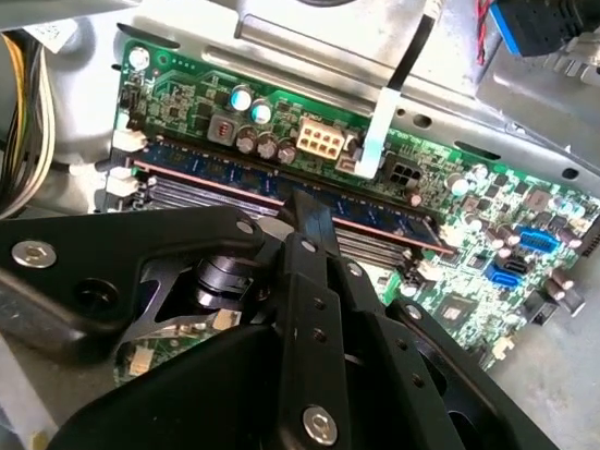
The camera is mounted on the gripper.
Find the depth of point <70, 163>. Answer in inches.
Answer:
Approx. 7.7 inches.
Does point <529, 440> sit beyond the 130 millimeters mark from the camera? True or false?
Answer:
False.
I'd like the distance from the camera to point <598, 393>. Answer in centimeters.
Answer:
Approx. 21.1 centimeters.
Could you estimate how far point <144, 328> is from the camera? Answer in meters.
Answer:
Approx. 0.091 meters.
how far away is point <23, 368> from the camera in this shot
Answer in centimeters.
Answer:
Approx. 6.0 centimeters.
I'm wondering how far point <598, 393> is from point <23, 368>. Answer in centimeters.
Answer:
Approx. 24.6 centimeters.
